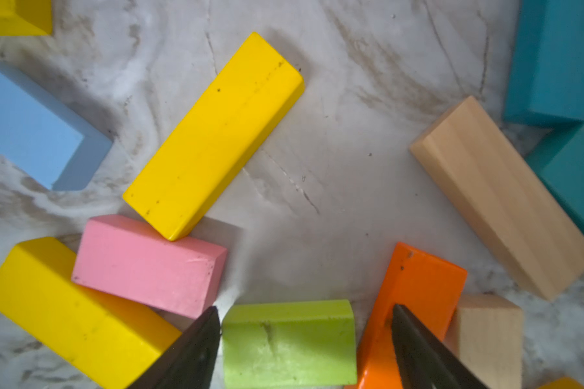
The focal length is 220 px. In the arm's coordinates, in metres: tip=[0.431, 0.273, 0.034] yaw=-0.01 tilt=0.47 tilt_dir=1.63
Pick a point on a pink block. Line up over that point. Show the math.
Pink block: at (161, 273)
Going straight down, the gripper lands at: (308, 311)
Offset right in the image ~ -0.066 m
Offset up in the image ~ 0.017 m
Image right, in the arm's axes = (cos(yaw), sin(yaw)) = (cos(-0.01), sin(-0.01)) = (1.000, -0.010)
Image up, in the arm's axes = (-sin(yaw), cos(yaw)) = (0.010, 1.000)
Move = offset right * image right + offset up * image up = -0.066 * (1.000, -0.010) + 0.017 * (0.010, 1.000) = (-0.066, 0.018) m
Target = tip + move = (0.431, 0.273) + (-0.066, 0.018) = (0.365, 0.291) m
Length of the move = sqrt((-0.066)**2 + 0.018**2) = 0.068 m
Lined up to begin with (within 0.02 m)? 0.068 >= 0.02, so no
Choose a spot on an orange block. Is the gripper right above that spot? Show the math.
Orange block: at (422, 282)
Going straight down, the gripper lands at: (308, 311)
Offset right in the image ~ 0.050 m
Offset up in the image ~ 0.013 m
Image right, in the arm's axes = (cos(yaw), sin(yaw)) = (cos(-0.01), sin(-0.01)) = (1.000, -0.010)
Image up, in the arm's axes = (-sin(yaw), cos(yaw)) = (0.010, 1.000)
Move = offset right * image right + offset up * image up = 0.050 * (1.000, -0.010) + 0.013 * (0.010, 1.000) = (0.050, 0.012) m
Target = tip + move = (0.431, 0.273) + (0.050, 0.012) = (0.481, 0.285) m
Length of the move = sqrt(0.050**2 + 0.012**2) = 0.051 m
Lined up (within 0.02 m)? 0.051 >= 0.02, so no
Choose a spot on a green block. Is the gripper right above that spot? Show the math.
Green block: at (288, 343)
Going straight down, the gripper lands at: (308, 311)
Offset right in the image ~ -0.010 m
Offset up in the image ~ -0.013 m
Image right, in the arm's axes = (cos(yaw), sin(yaw)) = (cos(-0.01), sin(-0.01)) = (1.000, -0.010)
Image up, in the arm's axes = (-sin(yaw), cos(yaw)) = (0.010, 1.000)
Move = offset right * image right + offset up * image up = -0.010 * (1.000, -0.010) + (-0.013) * (0.010, 1.000) = (-0.010, -0.013) m
Target = tip + move = (0.431, 0.273) + (-0.010, -0.013) = (0.421, 0.260) m
Length of the move = sqrt((-0.010)**2 + (-0.013)**2) = 0.016 m
Lined up (within 0.02 m)? 0.016 < 0.02, so yes
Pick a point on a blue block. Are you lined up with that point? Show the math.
Blue block: at (50, 142)
Going straight down, the gripper lands at: (308, 311)
Offset right in the image ~ -0.113 m
Offset up in the image ~ 0.071 m
Image right, in the arm's axes = (cos(yaw), sin(yaw)) = (cos(-0.01), sin(-0.01)) = (1.000, -0.010)
Image up, in the arm's axes = (-sin(yaw), cos(yaw)) = (0.010, 1.000)
Move = offset right * image right + offset up * image up = -0.113 * (1.000, -0.010) + 0.071 * (0.010, 1.000) = (-0.112, 0.072) m
Target = tip + move = (0.431, 0.273) + (-0.112, 0.072) = (0.319, 0.345) m
Length of the move = sqrt((-0.112)**2 + 0.072**2) = 0.133 m
Lined up (within 0.02 m)? 0.133 >= 0.02, so no
